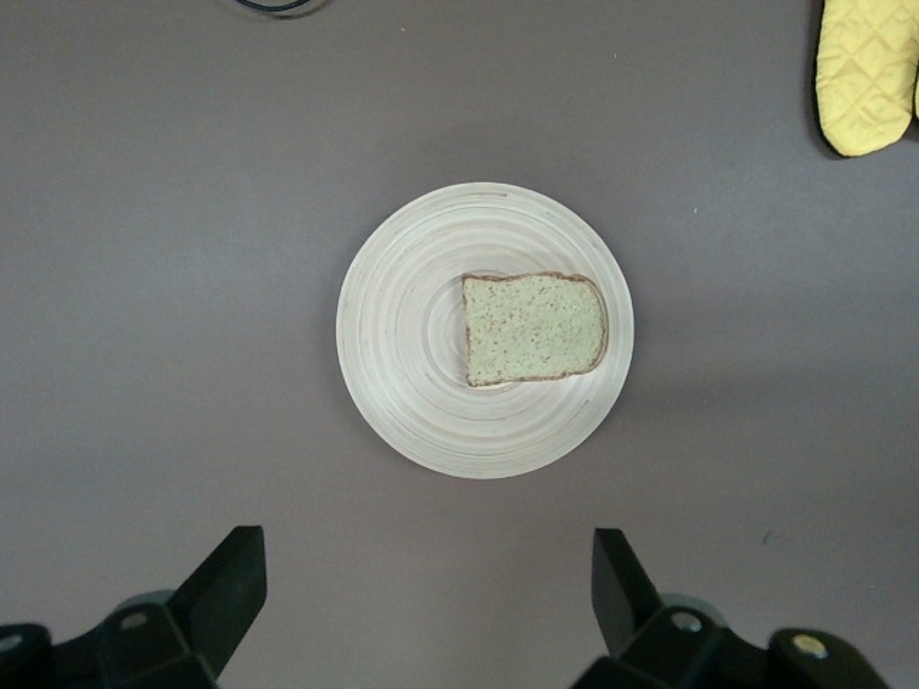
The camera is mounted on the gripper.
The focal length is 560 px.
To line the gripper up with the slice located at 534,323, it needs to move 8.2 cm right.
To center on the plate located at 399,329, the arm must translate left.
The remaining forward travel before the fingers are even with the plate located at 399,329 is 43.0 cm.
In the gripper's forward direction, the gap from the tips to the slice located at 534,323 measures 41.1 cm.
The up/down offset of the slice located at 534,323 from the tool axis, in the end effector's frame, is 5.4 cm up.
